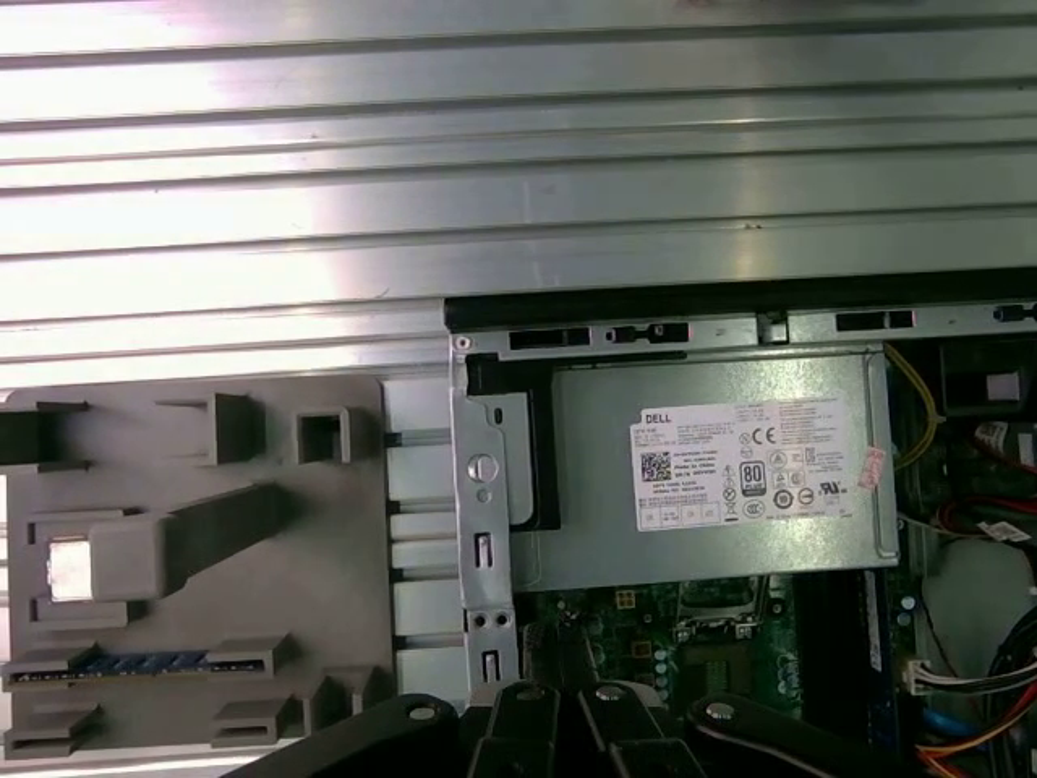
will need to grip the grey holder block at 253,722, how wide is it
(in centimeters) The breadth of the grey holder block at 253,722 is about 2.3 centimetres.
Estimate the actual length of the grey holder block at 253,722. (in centimeters) The estimated length of the grey holder block at 253,722 is 4.2 centimetres.
